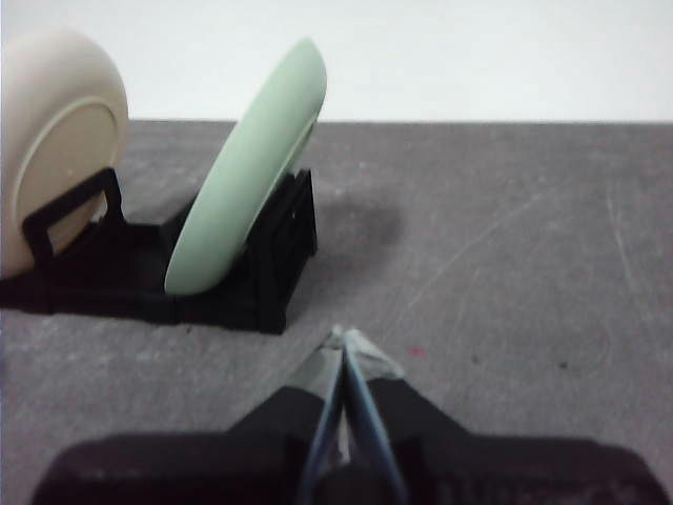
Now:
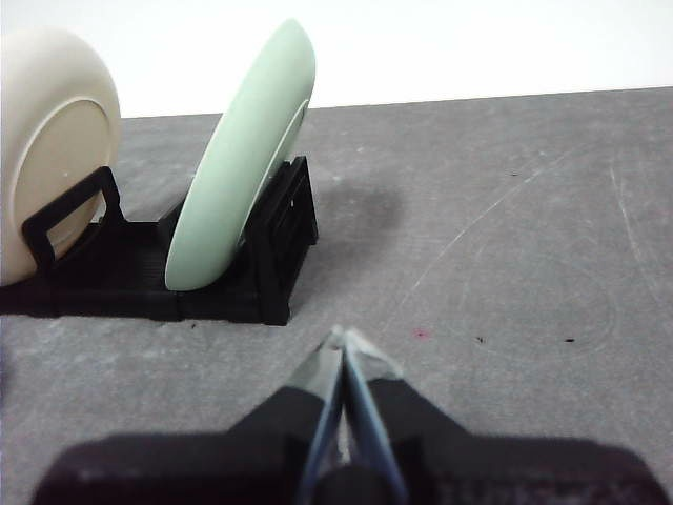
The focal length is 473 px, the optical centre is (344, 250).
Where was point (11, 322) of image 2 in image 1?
[4, 316]
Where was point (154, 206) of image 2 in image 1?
[153, 209]
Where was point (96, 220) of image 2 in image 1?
[96, 220]
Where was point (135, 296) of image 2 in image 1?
[132, 297]
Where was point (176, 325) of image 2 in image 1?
[171, 329]
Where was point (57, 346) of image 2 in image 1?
[50, 344]
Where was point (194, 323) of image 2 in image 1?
[189, 328]
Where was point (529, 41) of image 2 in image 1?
[533, 70]
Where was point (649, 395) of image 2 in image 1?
[639, 423]
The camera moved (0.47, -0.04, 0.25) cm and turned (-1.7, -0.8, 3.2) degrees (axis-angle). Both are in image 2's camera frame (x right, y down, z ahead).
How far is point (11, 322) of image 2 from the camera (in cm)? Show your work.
In image 1: (4, 316)
Lens distortion: small
Without the rotation = (4, 316) rotated by (1.7, 0.8, -3.2) degrees = (19, 320)
Shift in x = 19 − 11 = 8 px, too small to triangulate
Depth ≈ 35.9 cm
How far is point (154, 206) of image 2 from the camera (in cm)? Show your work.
In image 1: (153, 209)
Lens distortion: small
Without the rotation = (153, 209) rotated by (1.7, 0.8, -3.2) degrees = (158, 206)
Shift in x = 158 − 154 = 4 px, too small to triangulate
Depth ≈ 51.0 cm
